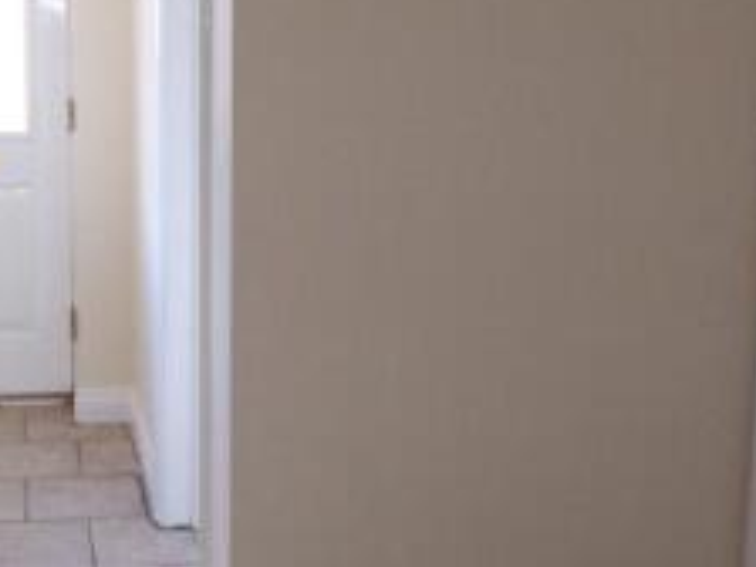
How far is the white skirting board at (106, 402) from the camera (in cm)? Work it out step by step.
Opposite edges: (72, 405), (133, 403)
Real size ≈ 20.5 cm
Size in the image = √((133 - 72)² + (405 - 403)²) = 61 px
Focal length ≈ 1310 px
Distance = focal length × real size / size in the image = 1310 × 20.5 / 61 = 440.2 cm
